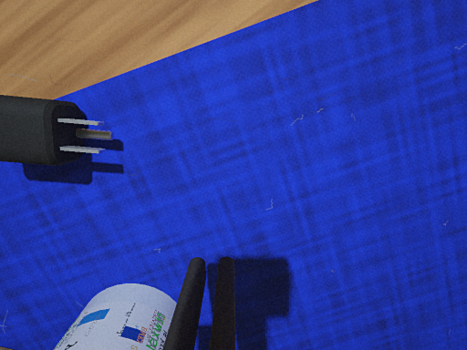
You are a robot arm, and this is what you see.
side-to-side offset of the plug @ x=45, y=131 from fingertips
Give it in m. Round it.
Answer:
Estimate: 0.07 m left.
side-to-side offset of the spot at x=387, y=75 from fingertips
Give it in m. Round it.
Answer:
Estimate: 0.09 m right.
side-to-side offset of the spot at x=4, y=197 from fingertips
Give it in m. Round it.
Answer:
Estimate: 0.12 m left.
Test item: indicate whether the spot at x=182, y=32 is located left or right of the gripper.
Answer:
For the spot at x=182, y=32, it's left.
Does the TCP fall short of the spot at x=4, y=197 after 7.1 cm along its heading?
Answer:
no
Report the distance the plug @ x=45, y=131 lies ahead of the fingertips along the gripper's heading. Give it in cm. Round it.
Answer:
Roughly 1 cm.
